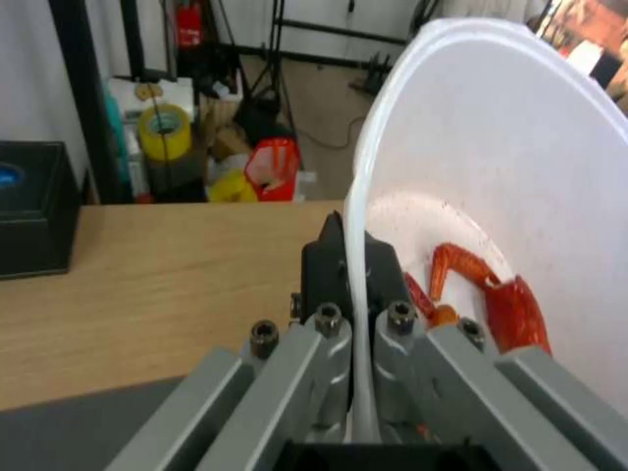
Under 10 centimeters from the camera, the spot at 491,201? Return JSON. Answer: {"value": false}
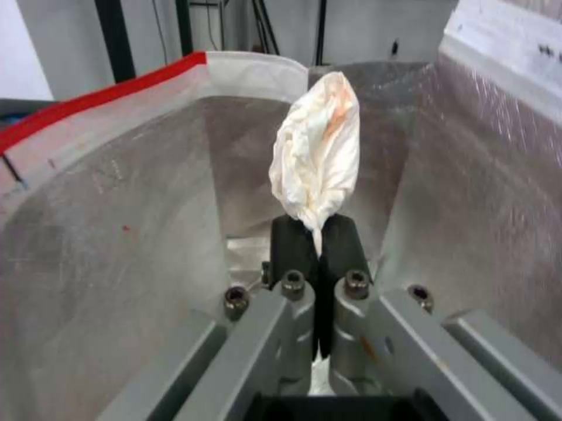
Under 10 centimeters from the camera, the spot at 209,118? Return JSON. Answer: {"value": false}
